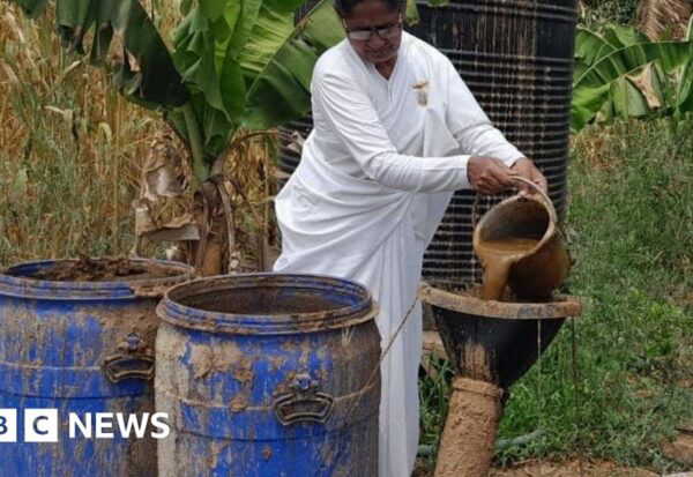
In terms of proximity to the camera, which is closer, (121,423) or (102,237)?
(121,423)

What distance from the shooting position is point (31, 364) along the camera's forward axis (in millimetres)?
3656

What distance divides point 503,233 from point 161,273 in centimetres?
130

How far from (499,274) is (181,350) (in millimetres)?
1013

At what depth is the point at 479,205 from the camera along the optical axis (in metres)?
5.91

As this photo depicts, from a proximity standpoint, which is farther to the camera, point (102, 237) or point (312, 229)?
point (102, 237)

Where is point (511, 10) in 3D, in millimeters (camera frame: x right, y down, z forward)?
(858, -1187, 5777)

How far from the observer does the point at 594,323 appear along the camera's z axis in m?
6.09

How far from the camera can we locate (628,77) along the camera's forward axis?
7688 millimetres

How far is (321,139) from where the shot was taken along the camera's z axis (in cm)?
396

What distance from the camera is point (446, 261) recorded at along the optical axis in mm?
5867

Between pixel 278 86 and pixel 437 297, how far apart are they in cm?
177

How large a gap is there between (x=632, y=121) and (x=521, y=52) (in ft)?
15.1

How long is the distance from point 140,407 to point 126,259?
67cm

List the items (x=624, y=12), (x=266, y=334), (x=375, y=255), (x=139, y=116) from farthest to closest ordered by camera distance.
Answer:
(x=624, y=12) → (x=139, y=116) → (x=375, y=255) → (x=266, y=334)

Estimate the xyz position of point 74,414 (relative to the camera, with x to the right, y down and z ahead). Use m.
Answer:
(-0.91, 0.59, 3.69)

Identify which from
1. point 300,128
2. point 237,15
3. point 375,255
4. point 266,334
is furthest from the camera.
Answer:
point 300,128

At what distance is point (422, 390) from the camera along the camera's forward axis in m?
5.37

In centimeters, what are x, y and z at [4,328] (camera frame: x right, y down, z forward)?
(-114, 30, 369)

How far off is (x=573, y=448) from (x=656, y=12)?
776 centimetres

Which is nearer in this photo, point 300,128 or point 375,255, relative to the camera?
point 375,255

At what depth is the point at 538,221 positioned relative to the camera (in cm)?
371

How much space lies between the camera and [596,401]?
517 cm
